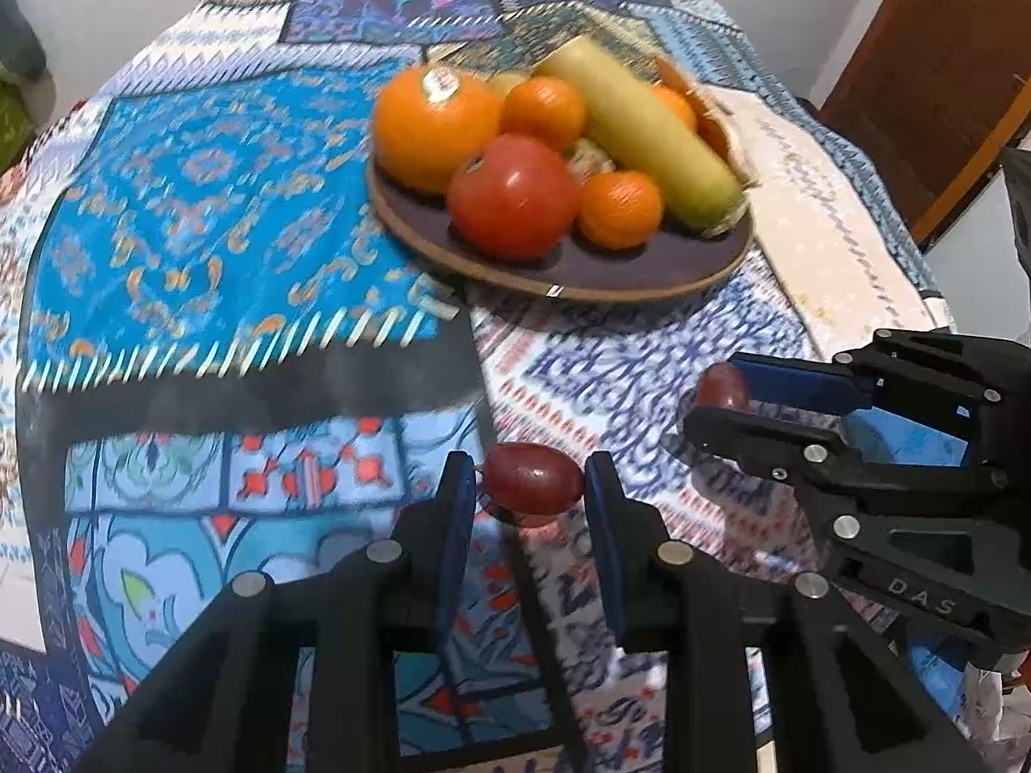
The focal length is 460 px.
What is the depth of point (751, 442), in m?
0.127
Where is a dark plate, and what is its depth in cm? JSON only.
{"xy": [591, 273], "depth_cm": 18.3}
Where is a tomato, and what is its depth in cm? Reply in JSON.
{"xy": [514, 196], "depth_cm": 15.0}
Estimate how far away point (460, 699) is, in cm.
10.6
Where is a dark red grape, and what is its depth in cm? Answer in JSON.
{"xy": [532, 488], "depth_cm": 11.4}
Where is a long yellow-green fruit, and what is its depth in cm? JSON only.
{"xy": [643, 135], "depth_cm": 17.7}
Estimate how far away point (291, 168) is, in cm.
19.3
